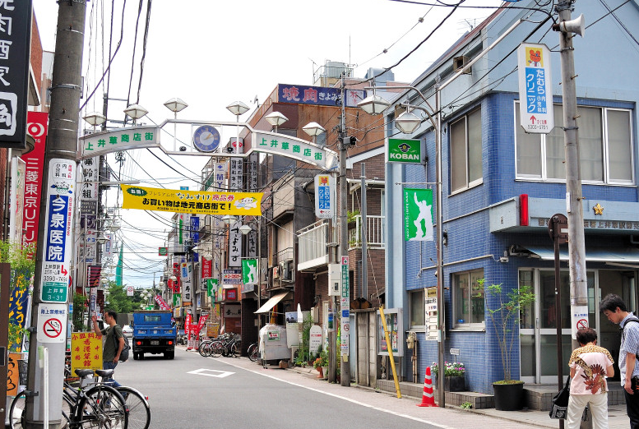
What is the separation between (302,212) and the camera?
36679 millimetres

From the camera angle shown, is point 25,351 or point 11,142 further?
point 25,351

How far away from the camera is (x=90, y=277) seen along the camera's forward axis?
5474cm

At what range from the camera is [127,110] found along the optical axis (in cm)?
1787

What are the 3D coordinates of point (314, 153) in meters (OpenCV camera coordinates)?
(-0.14, -1.69, 21.57)

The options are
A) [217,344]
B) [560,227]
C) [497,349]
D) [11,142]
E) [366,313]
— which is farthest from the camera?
[217,344]

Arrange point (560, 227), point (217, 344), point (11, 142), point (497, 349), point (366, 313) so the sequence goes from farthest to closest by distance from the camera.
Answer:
point (217, 344), point (366, 313), point (497, 349), point (560, 227), point (11, 142)

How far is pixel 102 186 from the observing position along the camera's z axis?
46.5 m

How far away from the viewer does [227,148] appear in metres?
20.7

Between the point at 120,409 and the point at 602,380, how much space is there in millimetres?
6045

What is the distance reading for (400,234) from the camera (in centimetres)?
2189

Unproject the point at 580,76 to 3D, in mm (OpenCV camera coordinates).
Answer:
(5789, -3061, 17458)

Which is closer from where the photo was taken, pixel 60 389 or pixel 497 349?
pixel 60 389

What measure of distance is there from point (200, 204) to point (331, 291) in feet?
15.5

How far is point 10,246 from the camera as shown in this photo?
1198cm

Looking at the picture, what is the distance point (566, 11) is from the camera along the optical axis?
38.2 feet

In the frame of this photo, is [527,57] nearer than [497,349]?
Yes

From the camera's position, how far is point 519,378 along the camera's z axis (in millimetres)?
16469

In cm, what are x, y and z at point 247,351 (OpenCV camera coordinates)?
(-409, 783, 4460)

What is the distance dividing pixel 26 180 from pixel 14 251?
419cm

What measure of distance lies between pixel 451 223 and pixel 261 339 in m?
17.2

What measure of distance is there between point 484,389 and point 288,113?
29.1 m

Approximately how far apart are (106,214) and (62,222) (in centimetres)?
4767
